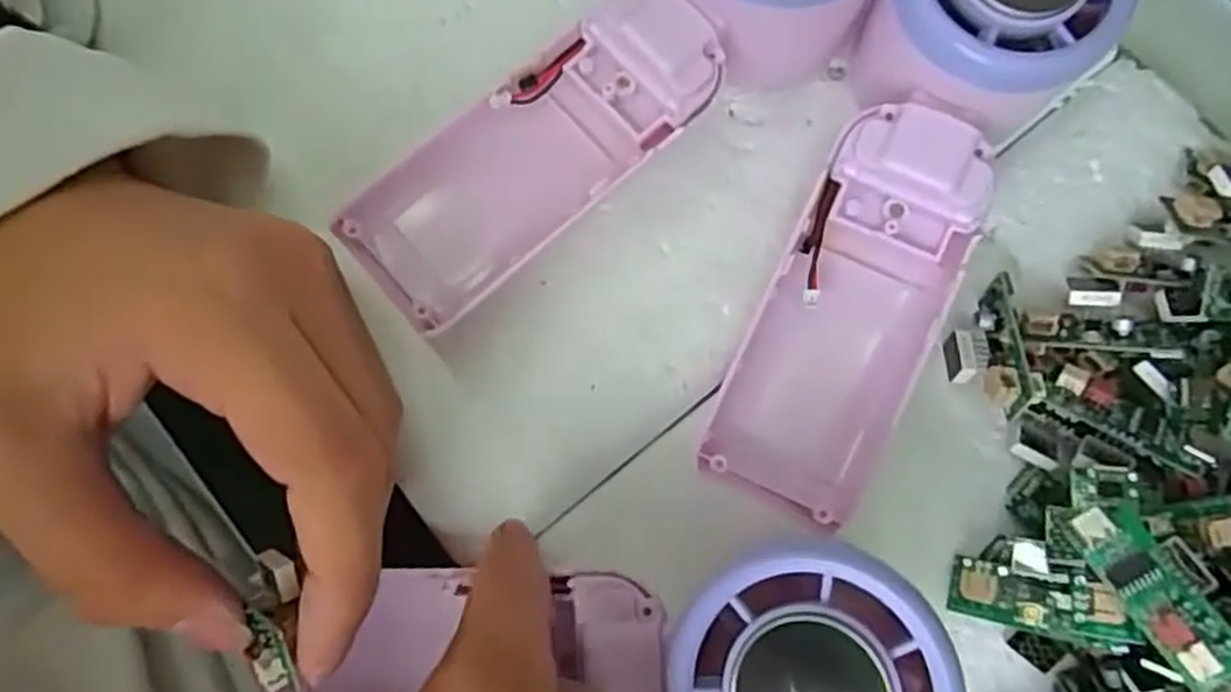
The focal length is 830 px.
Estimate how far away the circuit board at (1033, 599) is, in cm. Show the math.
Opposite edges: (947, 594), (1139, 637)
True span ≈ 4.7 cm
Span in pixels = √((1139 - 947)² + (637 - 594)²) = 197 px
Distance from the camera = focal length × true span / span in pixels = 830 × 4.7 / 197 = 19.8 cm
